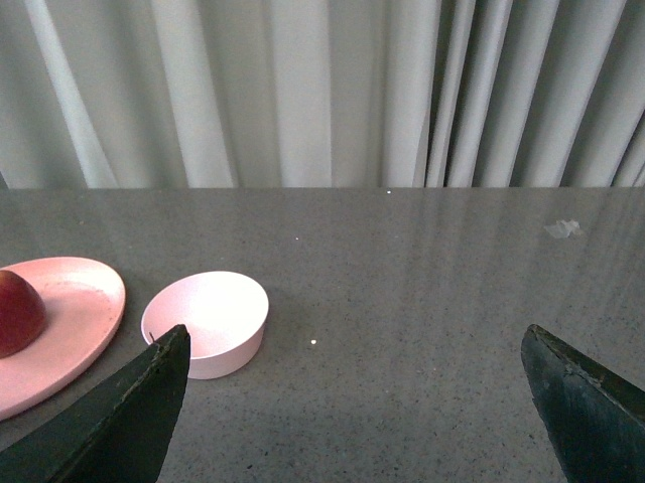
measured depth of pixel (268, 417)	13.4 inches
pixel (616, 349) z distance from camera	15.8 inches
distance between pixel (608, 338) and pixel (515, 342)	3.9 inches
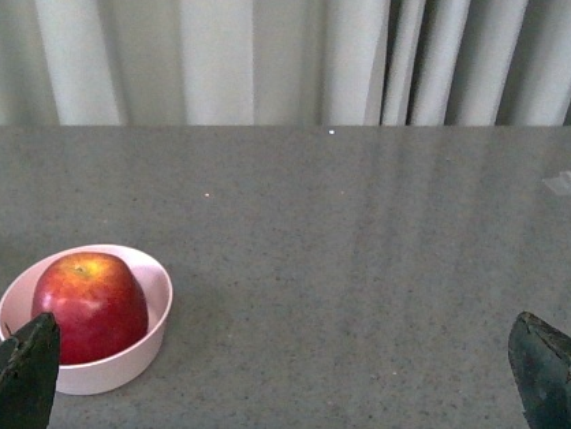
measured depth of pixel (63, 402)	13.8 inches
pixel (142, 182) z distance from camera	23.4 inches
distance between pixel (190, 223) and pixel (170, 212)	1.2 inches
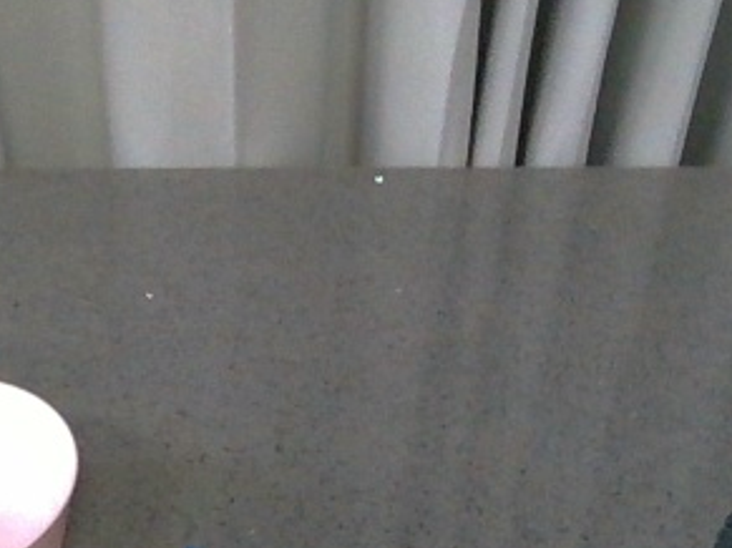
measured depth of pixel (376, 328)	22.0 inches
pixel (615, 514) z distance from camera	17.7 inches
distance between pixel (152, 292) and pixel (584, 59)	13.1 inches
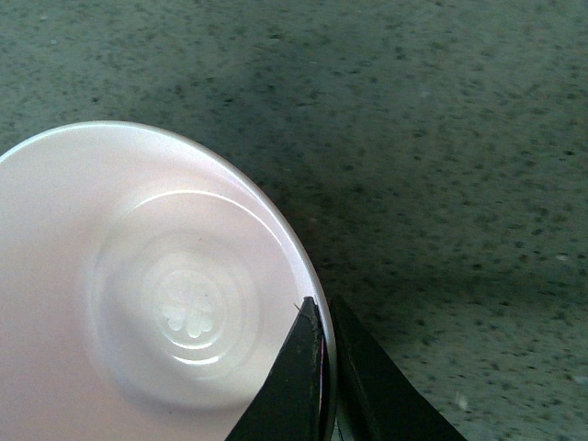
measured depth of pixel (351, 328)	3.3 inches
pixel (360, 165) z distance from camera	5.2 inches
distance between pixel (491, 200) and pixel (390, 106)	1.9 inches
